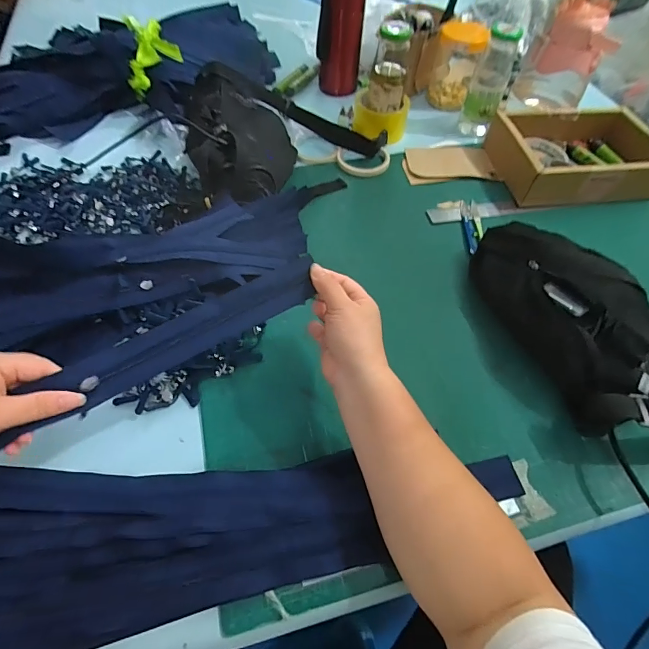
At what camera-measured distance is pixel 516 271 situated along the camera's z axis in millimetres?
477

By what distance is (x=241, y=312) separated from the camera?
39.0 centimetres

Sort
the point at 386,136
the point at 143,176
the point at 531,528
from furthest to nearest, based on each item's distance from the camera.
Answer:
1. the point at 386,136
2. the point at 143,176
3. the point at 531,528

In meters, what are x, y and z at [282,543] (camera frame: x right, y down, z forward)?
(-0.037, 0.193, 0.355)

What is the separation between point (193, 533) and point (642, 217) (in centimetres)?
79.2

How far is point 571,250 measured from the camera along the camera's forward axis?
1.614 ft

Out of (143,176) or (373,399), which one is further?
(143,176)

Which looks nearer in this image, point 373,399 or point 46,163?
point 373,399

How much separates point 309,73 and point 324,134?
203mm

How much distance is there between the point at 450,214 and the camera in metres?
0.61

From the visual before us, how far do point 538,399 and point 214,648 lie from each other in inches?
15.57

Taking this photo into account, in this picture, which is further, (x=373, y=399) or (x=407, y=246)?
(x=407, y=246)

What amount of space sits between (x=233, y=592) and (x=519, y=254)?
1.525 ft

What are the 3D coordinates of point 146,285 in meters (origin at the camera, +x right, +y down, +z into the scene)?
(-0.207, -0.046, 0.468)

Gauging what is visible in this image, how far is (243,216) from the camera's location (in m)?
0.53

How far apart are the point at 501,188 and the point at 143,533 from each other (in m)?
0.67

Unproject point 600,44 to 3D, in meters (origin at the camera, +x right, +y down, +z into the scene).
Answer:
(0.425, -0.432, 0.619)

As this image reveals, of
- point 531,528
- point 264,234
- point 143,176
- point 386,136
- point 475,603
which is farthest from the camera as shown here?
point 386,136

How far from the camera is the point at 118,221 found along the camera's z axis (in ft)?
1.89

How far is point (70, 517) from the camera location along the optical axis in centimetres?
35.7

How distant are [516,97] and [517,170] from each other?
185 mm

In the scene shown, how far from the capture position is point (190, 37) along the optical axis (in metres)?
0.74

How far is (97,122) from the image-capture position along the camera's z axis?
70.8 centimetres
